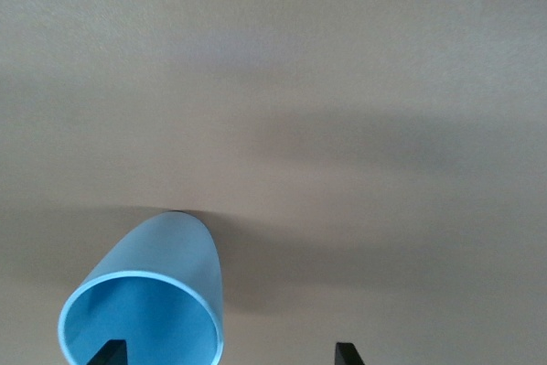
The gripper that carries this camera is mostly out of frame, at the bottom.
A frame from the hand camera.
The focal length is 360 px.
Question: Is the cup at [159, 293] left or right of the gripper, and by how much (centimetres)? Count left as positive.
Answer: +5.8

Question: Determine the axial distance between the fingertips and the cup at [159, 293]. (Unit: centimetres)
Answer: 8.7

